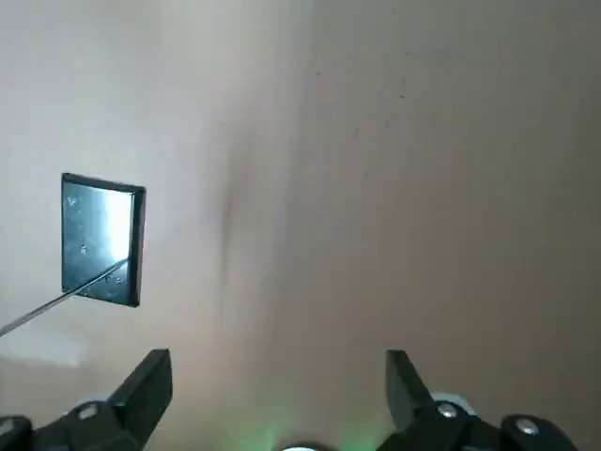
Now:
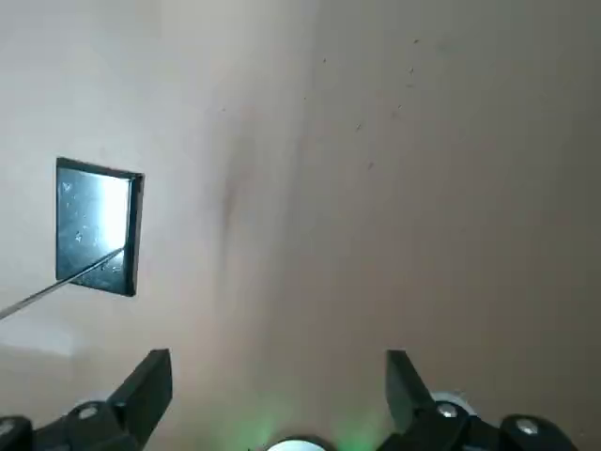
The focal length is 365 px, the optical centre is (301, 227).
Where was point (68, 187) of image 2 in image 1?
[72, 202]
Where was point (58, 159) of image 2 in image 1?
[63, 174]
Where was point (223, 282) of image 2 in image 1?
[225, 291]
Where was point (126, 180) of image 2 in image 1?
[128, 194]
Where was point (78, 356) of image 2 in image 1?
[84, 366]
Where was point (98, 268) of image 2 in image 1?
[102, 279]
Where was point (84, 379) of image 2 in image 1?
[91, 389]
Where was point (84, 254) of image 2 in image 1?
[90, 266]
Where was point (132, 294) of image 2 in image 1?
[136, 304]
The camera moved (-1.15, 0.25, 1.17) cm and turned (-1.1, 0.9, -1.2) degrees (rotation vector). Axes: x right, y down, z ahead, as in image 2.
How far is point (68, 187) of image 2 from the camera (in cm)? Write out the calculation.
Match in image 1: (72, 202)
Lens distortion: small
Corrected for the turn = (72, 202) rotated by (1.1, -0.9, 1.2) degrees = (64, 190)
Shift in x = 64 − 68 = -4 px, too small to triangulate
Depth by eye ≈ 55.2 cm
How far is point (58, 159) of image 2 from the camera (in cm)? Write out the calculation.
Match in image 1: (63, 174)
Lens distortion: small
Corrected for the turn = (63, 174) rotated by (1.1, -0.9, 1.2) degrees = (55, 161)
Shift in x = 55 − 58 = -3 px, too small to triangulate
Depth by eye ≈ 55.4 cm
